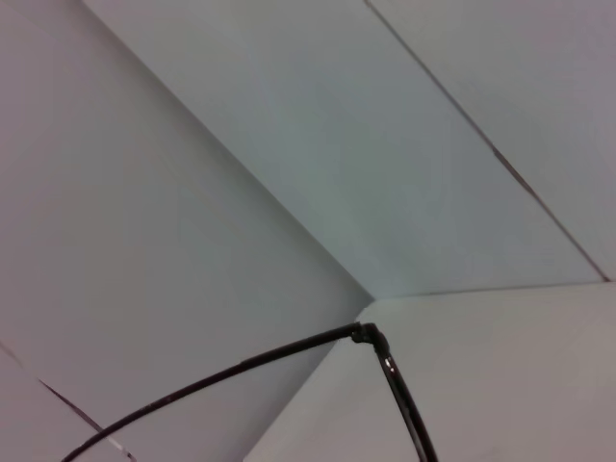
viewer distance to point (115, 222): 720 mm
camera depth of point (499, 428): 488 mm
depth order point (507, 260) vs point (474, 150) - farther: point (507, 260)
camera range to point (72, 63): 688 mm
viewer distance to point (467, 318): 660 mm
